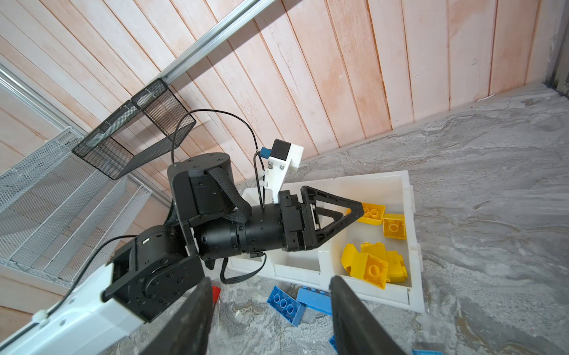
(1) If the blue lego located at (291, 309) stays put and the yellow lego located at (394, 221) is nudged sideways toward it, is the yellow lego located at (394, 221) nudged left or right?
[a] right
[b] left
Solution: b
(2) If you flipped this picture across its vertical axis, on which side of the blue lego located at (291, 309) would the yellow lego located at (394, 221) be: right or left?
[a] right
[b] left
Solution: b
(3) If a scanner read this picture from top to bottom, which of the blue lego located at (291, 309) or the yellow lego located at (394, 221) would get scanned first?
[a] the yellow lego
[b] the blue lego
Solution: a
